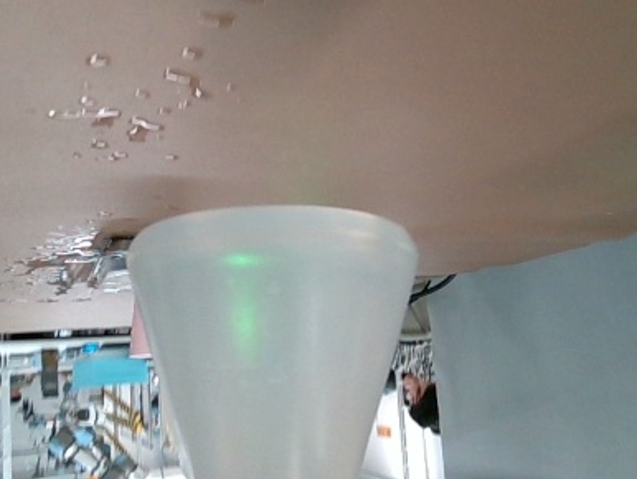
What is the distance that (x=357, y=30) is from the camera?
298 mm

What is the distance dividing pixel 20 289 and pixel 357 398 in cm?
100.0

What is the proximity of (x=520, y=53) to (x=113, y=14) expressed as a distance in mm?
198

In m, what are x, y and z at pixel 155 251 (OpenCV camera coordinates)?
(-0.031, 0.003, 0.123)

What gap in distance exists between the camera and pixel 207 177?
1.635 feet

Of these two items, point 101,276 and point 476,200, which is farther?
point 101,276

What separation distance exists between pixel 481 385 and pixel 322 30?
195.2 cm

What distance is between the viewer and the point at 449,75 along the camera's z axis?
353mm

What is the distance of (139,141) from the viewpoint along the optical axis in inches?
16.23

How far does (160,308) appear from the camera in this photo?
124mm

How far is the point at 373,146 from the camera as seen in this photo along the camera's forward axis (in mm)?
457

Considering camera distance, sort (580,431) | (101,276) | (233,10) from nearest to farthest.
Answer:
(233,10), (101,276), (580,431)

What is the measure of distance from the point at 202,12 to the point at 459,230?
56.9cm

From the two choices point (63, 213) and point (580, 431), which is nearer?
point (63, 213)

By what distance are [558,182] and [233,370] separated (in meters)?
0.54

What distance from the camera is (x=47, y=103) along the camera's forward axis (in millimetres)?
347

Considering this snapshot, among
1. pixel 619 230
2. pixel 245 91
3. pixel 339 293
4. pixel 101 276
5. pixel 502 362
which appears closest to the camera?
pixel 339 293

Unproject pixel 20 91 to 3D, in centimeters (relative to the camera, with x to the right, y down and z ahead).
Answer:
(-15.2, -7.5, 33.2)

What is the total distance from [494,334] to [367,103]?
1.77 m

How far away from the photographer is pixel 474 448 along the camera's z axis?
2.10 meters

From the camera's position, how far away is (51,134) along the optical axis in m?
0.39

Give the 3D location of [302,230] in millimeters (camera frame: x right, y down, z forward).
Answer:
(-3, -2, 119)

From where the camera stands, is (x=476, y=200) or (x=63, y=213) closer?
(x=63, y=213)
